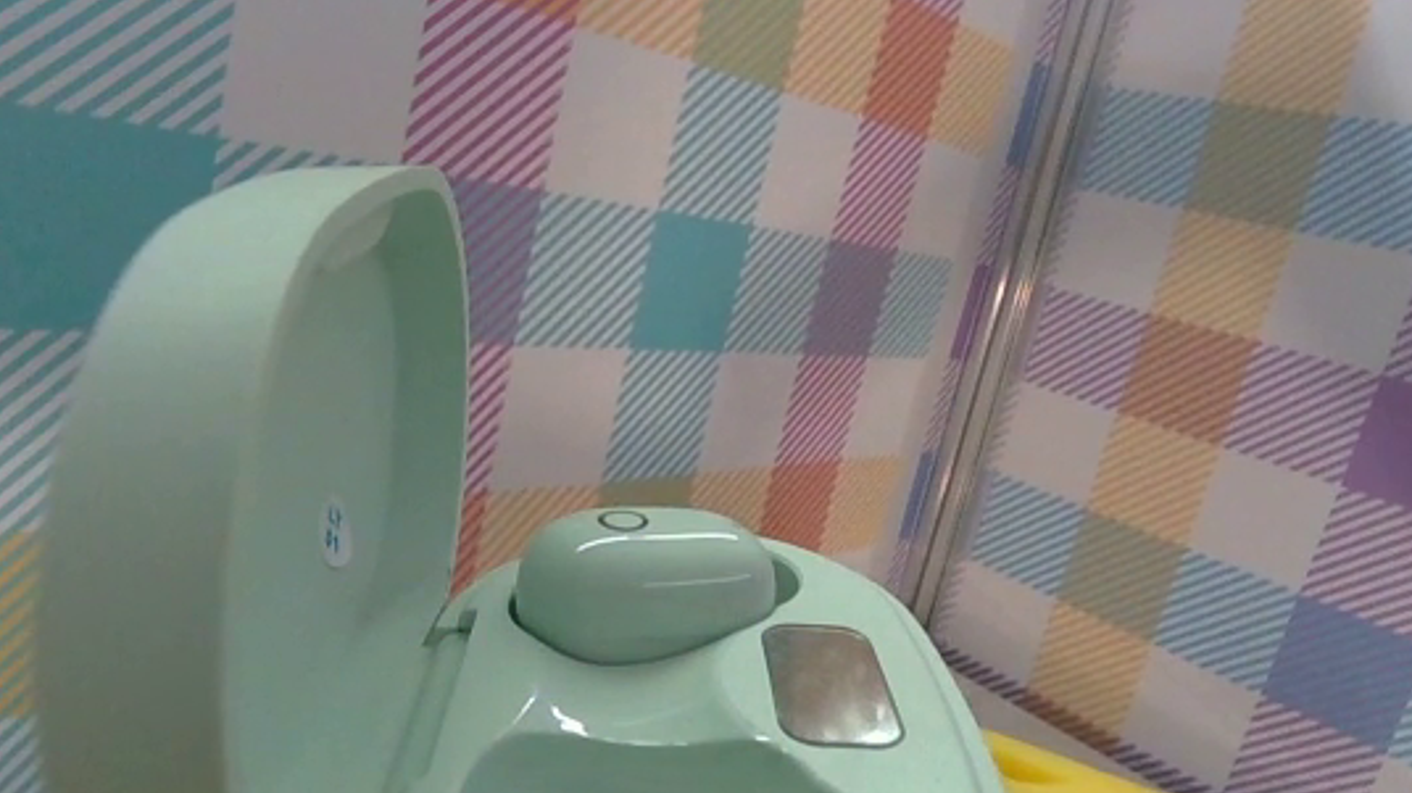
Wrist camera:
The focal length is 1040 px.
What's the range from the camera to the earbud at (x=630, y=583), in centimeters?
Somewhere near 8.3 centimeters.
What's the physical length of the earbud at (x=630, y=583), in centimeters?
Estimated 2.1 centimeters.
